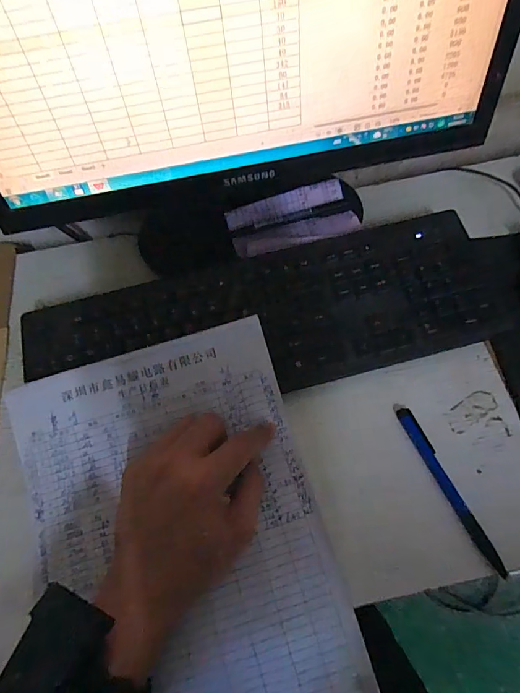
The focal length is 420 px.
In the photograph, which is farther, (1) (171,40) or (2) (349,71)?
(2) (349,71)

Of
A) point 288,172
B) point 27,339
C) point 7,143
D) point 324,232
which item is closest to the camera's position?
point 7,143

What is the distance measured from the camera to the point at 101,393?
1.135ft

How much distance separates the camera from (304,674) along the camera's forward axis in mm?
279

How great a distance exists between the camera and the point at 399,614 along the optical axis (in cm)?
89.0

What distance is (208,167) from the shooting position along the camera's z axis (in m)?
0.37

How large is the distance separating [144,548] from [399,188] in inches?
16.67

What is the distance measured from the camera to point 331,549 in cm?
30.5

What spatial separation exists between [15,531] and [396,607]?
2.798ft

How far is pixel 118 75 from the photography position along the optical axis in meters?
0.30

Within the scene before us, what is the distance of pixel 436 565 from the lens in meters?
0.31

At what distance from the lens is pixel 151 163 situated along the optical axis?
0.35m

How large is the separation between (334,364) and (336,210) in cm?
18.6

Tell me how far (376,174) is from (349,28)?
11.21 inches

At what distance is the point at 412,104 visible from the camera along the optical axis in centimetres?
35.2

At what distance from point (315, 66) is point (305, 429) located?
0.28 meters

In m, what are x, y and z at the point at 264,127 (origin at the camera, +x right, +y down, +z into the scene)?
(0.004, -0.178, 0.344)

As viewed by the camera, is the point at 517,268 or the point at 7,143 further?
the point at 517,268

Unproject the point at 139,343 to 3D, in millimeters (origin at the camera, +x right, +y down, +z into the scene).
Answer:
(-105, -3, 367)

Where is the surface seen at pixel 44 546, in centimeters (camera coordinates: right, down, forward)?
(-16.5, 15.3, 32.0)

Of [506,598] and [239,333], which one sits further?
[506,598]

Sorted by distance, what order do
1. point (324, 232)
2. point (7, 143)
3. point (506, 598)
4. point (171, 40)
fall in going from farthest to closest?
1. point (506, 598)
2. point (324, 232)
3. point (7, 143)
4. point (171, 40)

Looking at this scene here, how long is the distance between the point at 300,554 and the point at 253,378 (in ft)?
0.45
